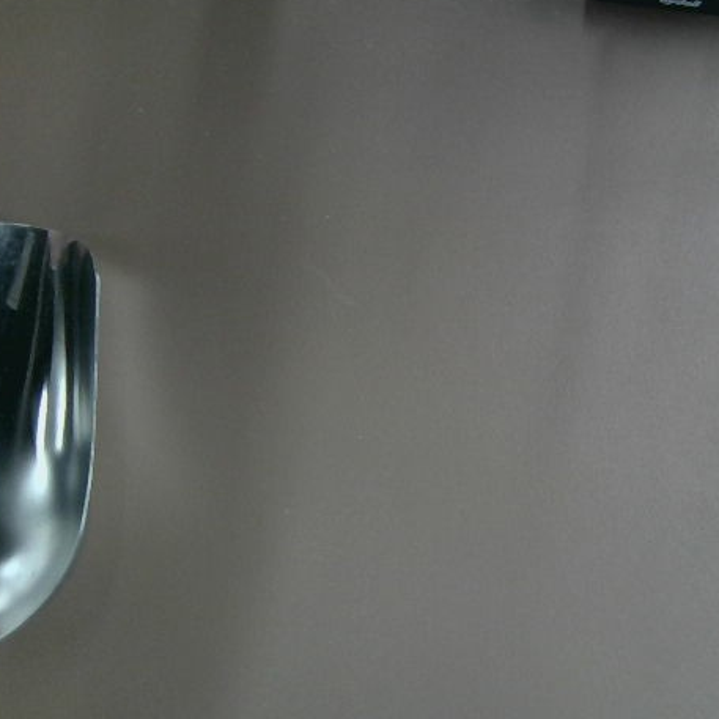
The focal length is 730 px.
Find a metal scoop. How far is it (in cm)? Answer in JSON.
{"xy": [22, 279], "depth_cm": 25.8}
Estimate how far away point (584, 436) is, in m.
0.286
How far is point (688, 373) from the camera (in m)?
0.288
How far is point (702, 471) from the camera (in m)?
0.289
